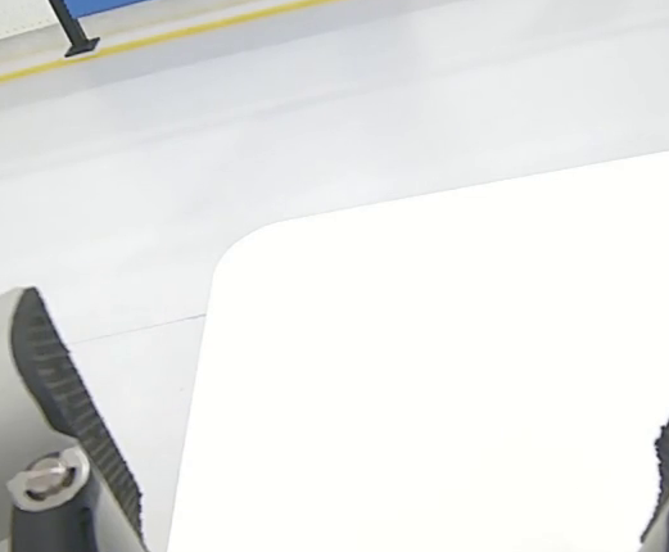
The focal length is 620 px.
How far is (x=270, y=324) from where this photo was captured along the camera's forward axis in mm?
383

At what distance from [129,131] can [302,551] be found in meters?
2.183

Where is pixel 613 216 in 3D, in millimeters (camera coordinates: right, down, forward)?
(179, -39, 388)

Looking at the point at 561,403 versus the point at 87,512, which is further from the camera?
the point at 561,403

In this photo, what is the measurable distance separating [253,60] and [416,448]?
2.345 meters

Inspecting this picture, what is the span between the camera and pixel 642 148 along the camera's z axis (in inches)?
59.71

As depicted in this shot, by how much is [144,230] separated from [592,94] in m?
1.329

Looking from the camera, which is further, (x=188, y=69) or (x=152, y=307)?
(x=188, y=69)

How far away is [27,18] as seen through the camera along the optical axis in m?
2.770

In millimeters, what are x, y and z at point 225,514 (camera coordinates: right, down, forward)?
(-53, 116, 295)

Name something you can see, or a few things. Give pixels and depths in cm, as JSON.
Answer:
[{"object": "table", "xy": [468, 397], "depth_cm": 31.3}]

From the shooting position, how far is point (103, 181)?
2021 mm

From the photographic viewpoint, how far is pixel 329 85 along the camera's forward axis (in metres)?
2.142

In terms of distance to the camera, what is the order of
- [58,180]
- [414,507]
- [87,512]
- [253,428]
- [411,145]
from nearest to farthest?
1. [87,512]
2. [414,507]
3. [253,428]
4. [411,145]
5. [58,180]

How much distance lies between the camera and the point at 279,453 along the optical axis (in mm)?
314

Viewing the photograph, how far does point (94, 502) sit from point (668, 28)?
7.448 feet

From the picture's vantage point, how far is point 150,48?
2.759 m

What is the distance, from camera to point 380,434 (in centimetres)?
30.9
